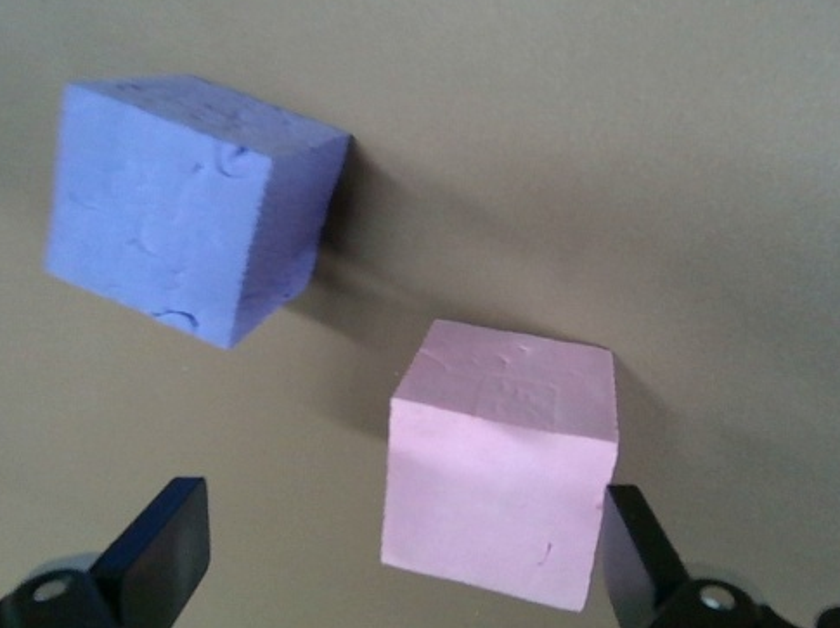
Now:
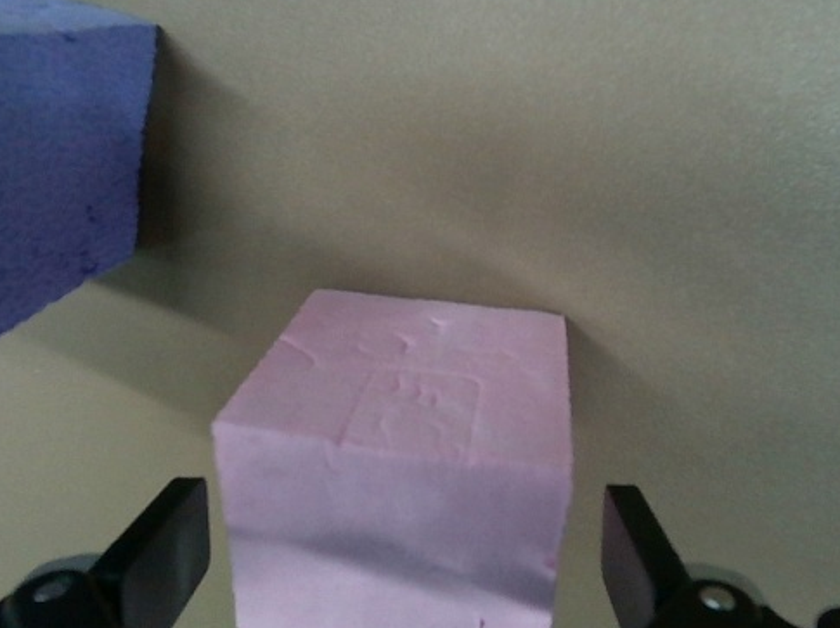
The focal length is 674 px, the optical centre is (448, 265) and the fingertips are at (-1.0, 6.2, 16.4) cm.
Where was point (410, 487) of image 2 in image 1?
[513, 448]
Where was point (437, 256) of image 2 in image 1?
[522, 303]
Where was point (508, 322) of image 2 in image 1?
[572, 352]
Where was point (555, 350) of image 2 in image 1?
[606, 372]
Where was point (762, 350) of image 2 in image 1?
[752, 385]
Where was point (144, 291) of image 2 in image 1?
[310, 312]
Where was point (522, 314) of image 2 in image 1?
[582, 347]
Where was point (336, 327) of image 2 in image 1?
[455, 346]
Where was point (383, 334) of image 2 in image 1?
[488, 353]
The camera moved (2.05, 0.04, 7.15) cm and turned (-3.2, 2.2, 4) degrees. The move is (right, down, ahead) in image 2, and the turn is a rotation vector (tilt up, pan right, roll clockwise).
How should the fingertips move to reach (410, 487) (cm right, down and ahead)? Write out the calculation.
In image 1: (513, 448)
Lens distortion: small
With the camera's turn undone = (513, 448) rotated by (3.2, -2.2, -4) degrees = (497, 404)
Shift in x = 497 - 410 = 87 px
Pixels from centre = 497 - 448 = 49 px
Depth = (focal length · move right - pixels from centre · move ahead) / shift = (674 · 2.05 - 49 · 7.15) / 87 = (1381.7 - 350.35) / 87 = 1031.35 / 87 = 11.9 cm
Right of the camera = (x - centre x) · depth / focal length = (410 - 448) · 11.9 / 674 = -0.7 cm
Down from the camera = (y - centre y) · depth / focal length = (487 - 265) · 11.9 / 674 = 3.9 cm
Offset = (right, down, depth) - fingertips = (-0.7, 3.9, 11.9) - (-1.0, 6.2, 16.4) = (0.3, -2.3, -4.5) cm
If I closed now, would that point be between the fingertips? no
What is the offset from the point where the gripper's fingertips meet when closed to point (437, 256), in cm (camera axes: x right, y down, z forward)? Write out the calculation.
In image 1: (522, 303)
Lens distortion: small
With the camera's turn undone = (522, 303) rotated by (3.2, -2.2, -4) degrees = (497, 261)
Shift in x = 497 - 437 = 60 px
Pixels from centre = 497 - 448 = 49 px
Depth = (focal length · move right - pixels from centre · move ahead) / shift = (674 · 2.05 - 49 · 7.15) / 60 = (1381.7 - 350.35) / 60 = 1031.35 / 60 = 17.2 cm
Right of the camera = (x - centre x) · depth / focal length = (437 - 448) · 17.2 / 674 = -0.3 cm
Down from the camera = (y - centre y) · depth / focal length = (256 - 265) · 17.2 / 674 = -0.2 cm
Offset = (right, down, depth) - fingertips = (-0.3, -0.2, 17.2) - (-1.0, 6.2, 16.4) = (0.7, -6.4, 0.8) cm
If I closed now, would that point be between the fingertips? no
